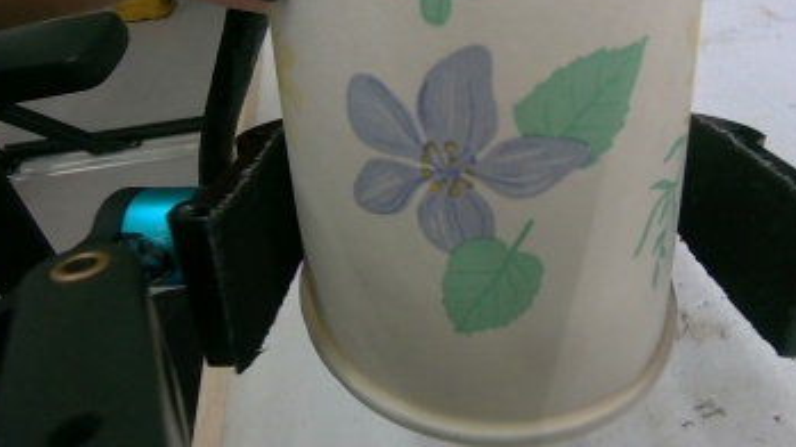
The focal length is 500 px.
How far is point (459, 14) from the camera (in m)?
0.060
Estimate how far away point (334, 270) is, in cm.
8.3
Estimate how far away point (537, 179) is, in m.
0.068
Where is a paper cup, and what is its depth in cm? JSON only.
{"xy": [484, 21], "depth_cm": 6.1}
